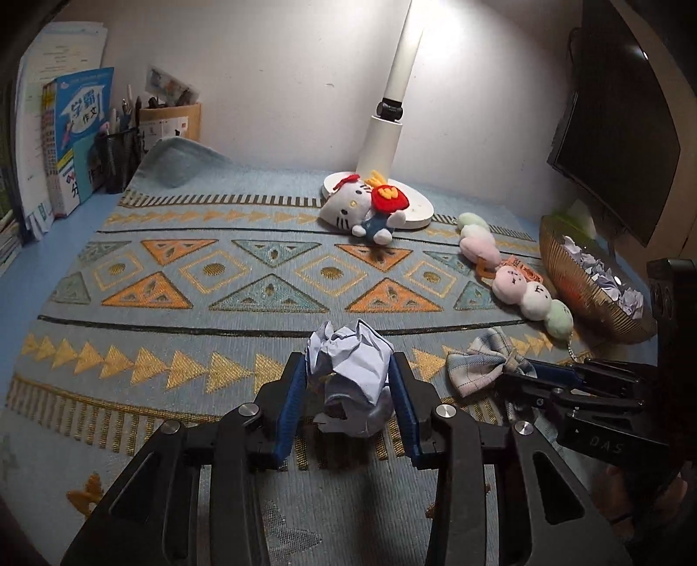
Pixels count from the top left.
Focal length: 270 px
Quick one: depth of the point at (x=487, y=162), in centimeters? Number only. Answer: 42.2
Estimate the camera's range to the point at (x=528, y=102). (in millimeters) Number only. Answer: 330
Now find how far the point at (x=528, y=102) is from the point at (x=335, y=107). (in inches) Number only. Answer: 15.0
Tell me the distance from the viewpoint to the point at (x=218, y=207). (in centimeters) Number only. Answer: 27.0
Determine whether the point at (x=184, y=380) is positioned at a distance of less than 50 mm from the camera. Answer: no
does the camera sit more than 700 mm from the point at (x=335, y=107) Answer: no
